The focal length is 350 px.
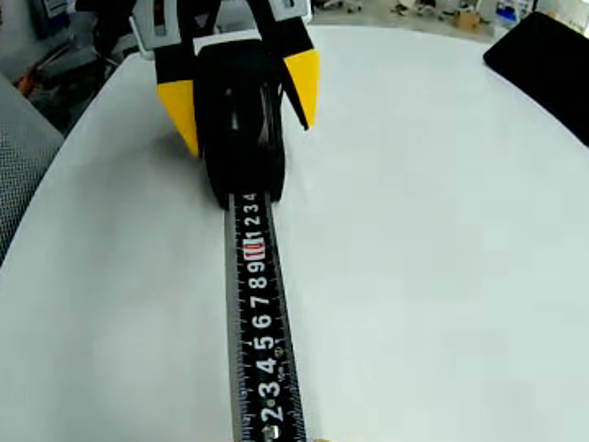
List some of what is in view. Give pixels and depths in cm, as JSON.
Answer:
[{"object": "black tape measure case", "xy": [242, 103], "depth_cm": 18.8}]

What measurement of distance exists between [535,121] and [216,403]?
396 millimetres

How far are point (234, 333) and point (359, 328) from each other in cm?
5.5

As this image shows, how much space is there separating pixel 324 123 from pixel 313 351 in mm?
195

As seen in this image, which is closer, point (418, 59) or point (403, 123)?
point (403, 123)

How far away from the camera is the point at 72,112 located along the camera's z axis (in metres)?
1.213

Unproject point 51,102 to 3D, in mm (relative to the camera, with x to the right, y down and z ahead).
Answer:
(-1167, -637, 1334)

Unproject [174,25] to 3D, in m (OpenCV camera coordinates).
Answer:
(-0.068, -0.120, 0.175)

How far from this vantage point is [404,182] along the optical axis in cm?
22.0

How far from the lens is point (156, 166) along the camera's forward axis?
24.4cm

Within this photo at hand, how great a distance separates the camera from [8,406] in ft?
0.362

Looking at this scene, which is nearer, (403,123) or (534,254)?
(534,254)

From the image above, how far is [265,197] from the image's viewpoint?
0.198 meters

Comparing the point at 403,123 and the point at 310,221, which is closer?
the point at 310,221

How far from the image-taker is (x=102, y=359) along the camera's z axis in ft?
0.435

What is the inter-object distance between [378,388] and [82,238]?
0.616 feet

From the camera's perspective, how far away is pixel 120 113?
321 mm

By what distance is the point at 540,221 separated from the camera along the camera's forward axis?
0.194 m
